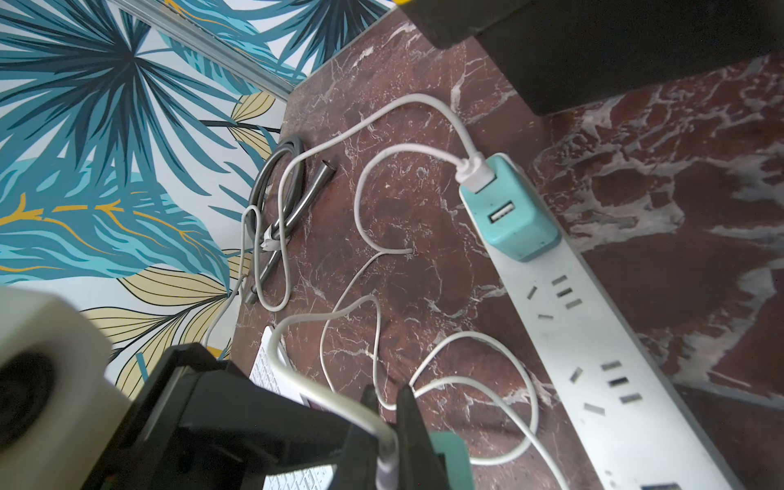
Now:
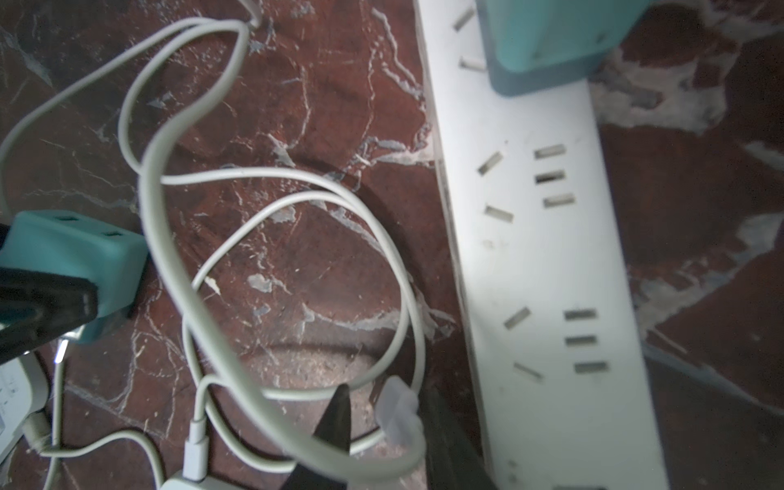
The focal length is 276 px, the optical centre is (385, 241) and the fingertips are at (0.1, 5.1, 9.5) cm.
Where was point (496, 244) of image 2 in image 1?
[549, 334]
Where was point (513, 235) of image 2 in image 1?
[557, 327]
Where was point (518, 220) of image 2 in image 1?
[556, 319]
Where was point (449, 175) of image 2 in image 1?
[513, 303]
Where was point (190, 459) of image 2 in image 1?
out of view
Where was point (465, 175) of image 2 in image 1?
[522, 301]
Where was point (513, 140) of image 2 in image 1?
[538, 279]
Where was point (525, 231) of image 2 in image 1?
[562, 324]
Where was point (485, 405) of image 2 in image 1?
[577, 434]
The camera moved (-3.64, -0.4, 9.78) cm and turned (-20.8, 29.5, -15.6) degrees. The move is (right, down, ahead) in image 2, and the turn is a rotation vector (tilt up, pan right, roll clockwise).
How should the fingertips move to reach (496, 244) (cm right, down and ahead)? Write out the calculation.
Same point in image 1: (549, 334)
Lens distortion: small
With the camera's turn undone = (549, 334) rotated by (20.8, -29.5, 15.6) degrees = (375, 240)
Parallax in x = 375 - 496 = -121 px
Pixels from centre = 375 - 385 = -10 px
Depth = (focal length * move right - pixels from centre * move ahead) / parallax = (276 * (-3.64) - (-10) * 9.78) / (-121) = (-1004.64 - (-97.8)) / (-121) = -906.84 / (-121) = 7.5 cm
Right of the camera = (x - centre x) * depth / focal length = (496 - 385) * 7.5 / 276 = 3.0 cm
Down from the camera = (y - centre y) * depth / focal length = (244 - 241) * 7.5 / 276 = 0.1 cm
Offset = (right, down, depth) - fingertips = (3.0, 0.1, 7.5) - (0.1, 5.1, 9.5) = (2.9, -5.0, -2.0) cm
Between the fingers? no
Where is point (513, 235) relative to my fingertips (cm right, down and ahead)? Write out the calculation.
Same point in image 1: (557, 327)
Lens distortion: small
With the camera's turn undone = (557, 327) rotated by (20.8, -29.5, 15.6) degrees = (382, 236)
Parallax in x = 382 - 513 = -131 px
Pixels from centre = 382 - 385 = -3 px
Depth = (focal length * move right - pixels from centre * move ahead) / parallax = (276 * (-3.64) - (-3) * 9.78) / (-131) = (-1004.64 - (-29.34)) / (-131) = -975.3 / (-131) = 7.4 cm
Right of the camera = (x - centre x) * depth / focal length = (513 - 385) * 7.4 / 276 = 3.4 cm
Down from the camera = (y - centre y) * depth / focal length = (235 - 241) * 7.4 / 276 = -0.2 cm
Offset = (right, down, depth) - fingertips = (3.4, -0.2, 7.4) - (0.1, 5.1, 9.5) = (3.3, -5.3, -2.1) cm
Between the fingers? no
